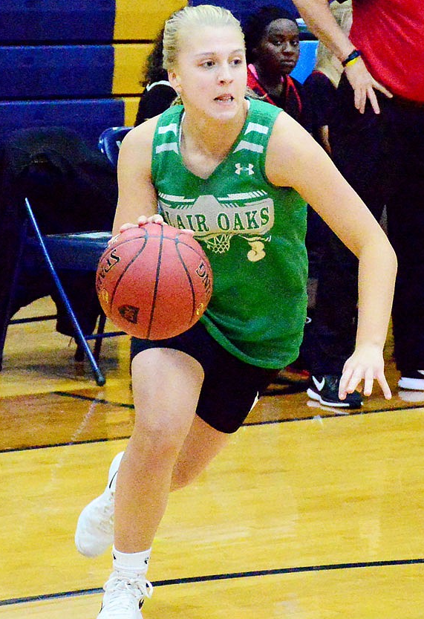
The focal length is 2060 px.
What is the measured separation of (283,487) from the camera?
6.81 metres

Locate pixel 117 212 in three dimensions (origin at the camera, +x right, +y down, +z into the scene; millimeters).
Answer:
(-229, -236, 5000)

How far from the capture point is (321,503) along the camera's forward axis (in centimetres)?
652

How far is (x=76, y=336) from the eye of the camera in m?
9.86

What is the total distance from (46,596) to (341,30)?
3.70 m

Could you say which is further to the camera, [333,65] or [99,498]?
[333,65]

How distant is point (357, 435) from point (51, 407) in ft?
4.93

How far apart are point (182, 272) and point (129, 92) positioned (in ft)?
30.0

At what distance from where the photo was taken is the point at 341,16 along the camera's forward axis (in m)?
9.26

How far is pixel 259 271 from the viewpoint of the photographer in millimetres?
4965

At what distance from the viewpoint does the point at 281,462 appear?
7.30 meters

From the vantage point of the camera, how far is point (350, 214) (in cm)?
455

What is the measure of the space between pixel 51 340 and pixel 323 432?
3.55 m

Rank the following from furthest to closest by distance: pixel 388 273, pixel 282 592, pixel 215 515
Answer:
pixel 215 515
pixel 282 592
pixel 388 273

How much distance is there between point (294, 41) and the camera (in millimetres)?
10038

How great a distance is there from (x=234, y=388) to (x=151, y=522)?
1.73ft

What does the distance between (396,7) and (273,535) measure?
2.60m

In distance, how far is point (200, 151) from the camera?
4.87 meters

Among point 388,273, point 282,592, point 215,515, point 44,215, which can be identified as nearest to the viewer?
point 388,273

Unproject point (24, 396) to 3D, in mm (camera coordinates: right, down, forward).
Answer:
(-832, 385, 9110)

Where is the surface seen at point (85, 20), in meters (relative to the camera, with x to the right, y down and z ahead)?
(-0.80, -1.83, 13.02)

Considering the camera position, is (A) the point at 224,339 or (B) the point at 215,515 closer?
(A) the point at 224,339

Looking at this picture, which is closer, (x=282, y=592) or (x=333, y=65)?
(x=282, y=592)
